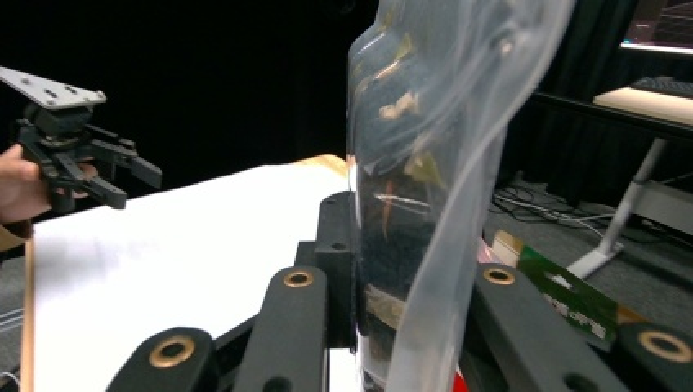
The distance between the lens and the spot at pixel (234, 280) is 0.47 metres.
From where the picture was taken, the spot at pixel (85, 159) is about 0.42 metres away.
Looking at the spot at pixel (62, 187) and the spot at pixel (223, 59), what sits nearer the lens is the spot at pixel (62, 187).
Straight-line distance, the spot at pixel (234, 280) to the spot at pixel (17, 312): 1.29 metres.
Of the spot at pixel (670, 100) and the spot at pixel (17, 312), the one in front from the camera's view is the spot at pixel (670, 100).
The camera is separated from the spot at pixel (105, 374) by 0.35 metres.
